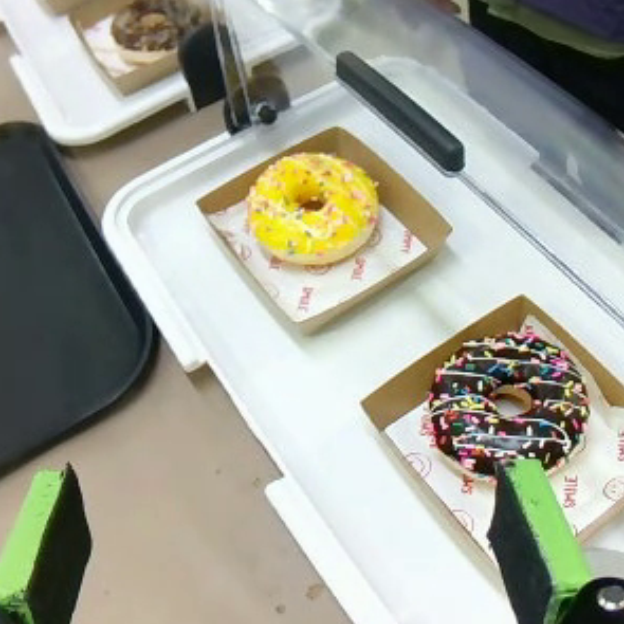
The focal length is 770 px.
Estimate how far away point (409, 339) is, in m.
0.499
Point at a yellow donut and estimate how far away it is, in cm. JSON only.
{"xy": [316, 202], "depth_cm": 55.2}
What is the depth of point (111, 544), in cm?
42.8
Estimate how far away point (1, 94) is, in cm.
73.1
